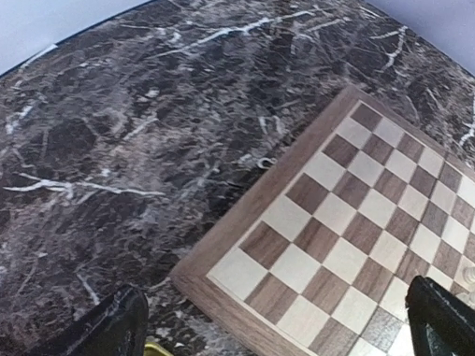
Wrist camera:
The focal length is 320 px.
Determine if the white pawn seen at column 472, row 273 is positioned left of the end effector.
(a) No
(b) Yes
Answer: a
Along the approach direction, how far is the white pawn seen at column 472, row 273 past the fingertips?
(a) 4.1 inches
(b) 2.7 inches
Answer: a
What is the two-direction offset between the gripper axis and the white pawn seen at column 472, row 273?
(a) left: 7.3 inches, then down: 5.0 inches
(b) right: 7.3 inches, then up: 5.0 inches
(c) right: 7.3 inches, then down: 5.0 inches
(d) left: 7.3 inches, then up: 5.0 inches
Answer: c
